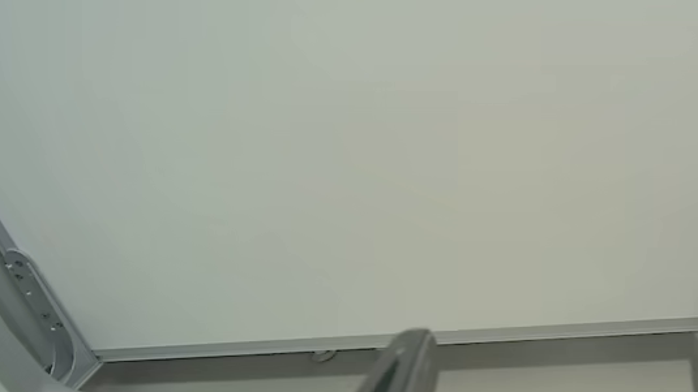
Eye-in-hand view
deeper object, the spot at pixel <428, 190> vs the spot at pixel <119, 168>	The spot at pixel <119, 168>
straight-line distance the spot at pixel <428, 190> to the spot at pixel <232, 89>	21.7 cm
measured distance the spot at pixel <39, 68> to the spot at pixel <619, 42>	58.5 cm
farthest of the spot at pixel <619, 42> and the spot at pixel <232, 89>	The spot at pixel <232, 89>
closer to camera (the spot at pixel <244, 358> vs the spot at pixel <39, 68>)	The spot at pixel <39, 68>
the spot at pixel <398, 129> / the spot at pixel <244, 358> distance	47.9 cm
